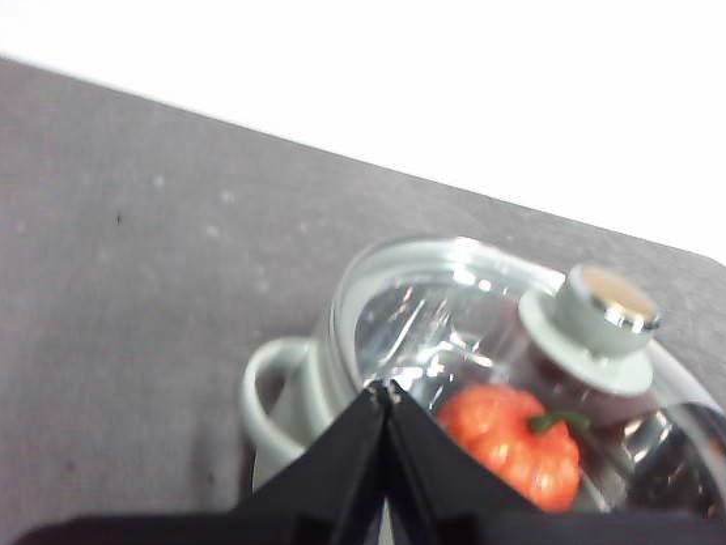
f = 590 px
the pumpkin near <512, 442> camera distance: 0.300 meters
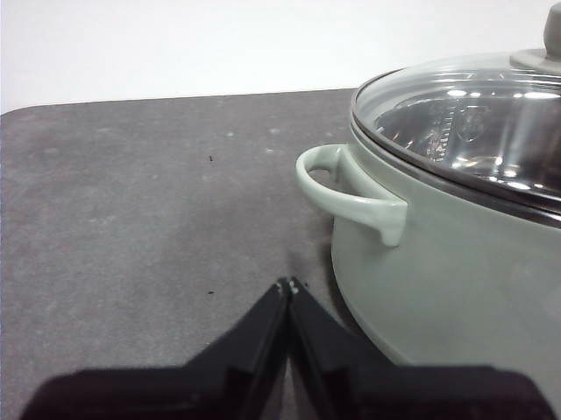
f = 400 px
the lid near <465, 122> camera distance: 0.320 meters
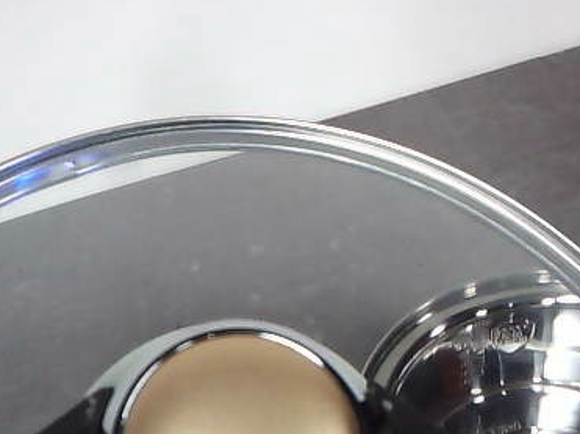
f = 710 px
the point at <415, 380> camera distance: 0.432 meters
